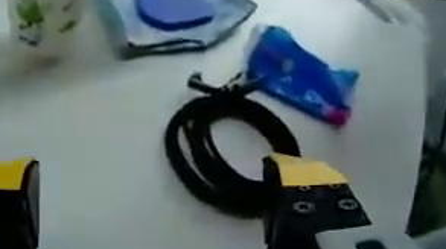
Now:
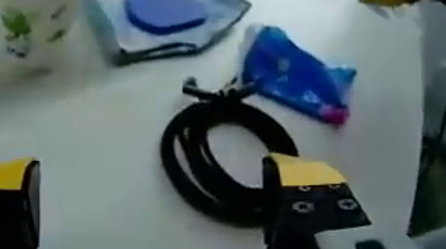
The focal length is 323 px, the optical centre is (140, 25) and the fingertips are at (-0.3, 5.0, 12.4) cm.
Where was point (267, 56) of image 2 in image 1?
[271, 57]
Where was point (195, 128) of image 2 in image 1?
[199, 121]
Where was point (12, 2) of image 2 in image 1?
out of view
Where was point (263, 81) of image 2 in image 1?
[266, 80]
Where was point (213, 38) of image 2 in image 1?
[220, 36]
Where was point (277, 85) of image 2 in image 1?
[281, 84]
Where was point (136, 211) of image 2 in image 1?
[140, 203]
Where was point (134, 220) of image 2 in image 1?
[138, 213]
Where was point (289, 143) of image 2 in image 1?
[292, 140]
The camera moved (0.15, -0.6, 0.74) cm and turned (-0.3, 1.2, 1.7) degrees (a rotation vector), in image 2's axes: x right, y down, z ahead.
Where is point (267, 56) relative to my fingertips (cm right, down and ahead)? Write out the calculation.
In image 1: (271, 57)
Lens distortion: small
Without the rotation = (271, 57) rotated by (0.3, -1.2, -1.7) degrees = (264, 51)
Parallax in y = 51 − 56 = -5 px, too small to triangulate
Estimated depth ≈ 31.7 cm
Right of the camera ≈ 13.1 cm
Down from the camera ≈ 3.2 cm
From the fingertips = (right, down, depth) − fingertips = (13.1, 3.2, 31.7) − (-0.3, 5.0, 12.4) = (13.4, -1.8, 19.3) cm
Is that point where the fingertips would close? no
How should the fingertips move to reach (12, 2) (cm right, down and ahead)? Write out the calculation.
In image 1: out of view, so can't triangulate
Estimated depth ≈ 19.8 cm
Right of the camera ≈ -8.3 cm
Down from the camera ≈ -1.5 cm
From the fingertips = (right, down, depth) − fingertips = (-8.3, -1.5, 19.8) − (-0.3, 5.0, 12.4) = (-8.0, -6.5, 7.4) cm
Is that point where the fingertips would close? no
